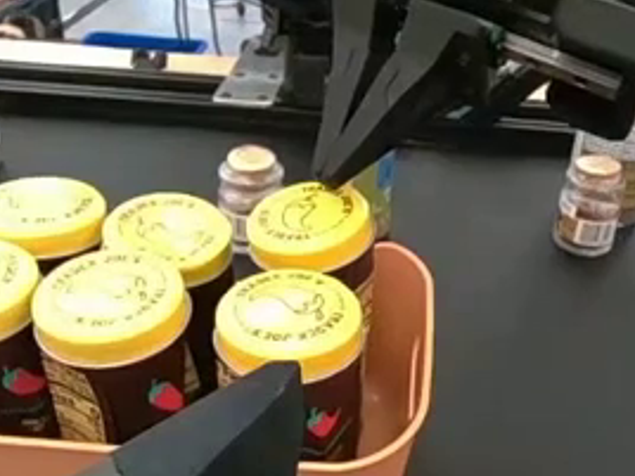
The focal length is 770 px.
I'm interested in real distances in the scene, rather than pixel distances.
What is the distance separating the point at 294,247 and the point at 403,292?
75 mm

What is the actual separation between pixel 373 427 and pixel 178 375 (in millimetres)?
117

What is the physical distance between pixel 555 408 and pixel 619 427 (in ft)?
0.107

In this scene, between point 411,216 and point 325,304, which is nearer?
point 325,304

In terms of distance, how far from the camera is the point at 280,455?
9.7cm

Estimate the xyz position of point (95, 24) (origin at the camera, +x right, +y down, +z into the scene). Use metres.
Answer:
(-0.913, -0.893, 3.425)

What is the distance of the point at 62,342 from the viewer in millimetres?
251

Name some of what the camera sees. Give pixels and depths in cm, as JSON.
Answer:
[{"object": "jar", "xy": [309, 230], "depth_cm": 29.7}]

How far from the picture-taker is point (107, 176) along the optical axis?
1.916ft

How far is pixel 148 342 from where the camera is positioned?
0.835ft

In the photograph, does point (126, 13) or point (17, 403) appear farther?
point (126, 13)

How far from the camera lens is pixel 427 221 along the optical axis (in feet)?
1.748

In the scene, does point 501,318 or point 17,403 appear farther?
point 501,318

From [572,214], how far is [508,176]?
113 millimetres

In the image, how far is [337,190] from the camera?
0.314 metres

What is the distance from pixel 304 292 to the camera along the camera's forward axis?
0.265 meters

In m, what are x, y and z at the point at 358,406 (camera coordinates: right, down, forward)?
(0.016, 0.061, 0.275)

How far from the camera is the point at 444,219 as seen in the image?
0.536 meters
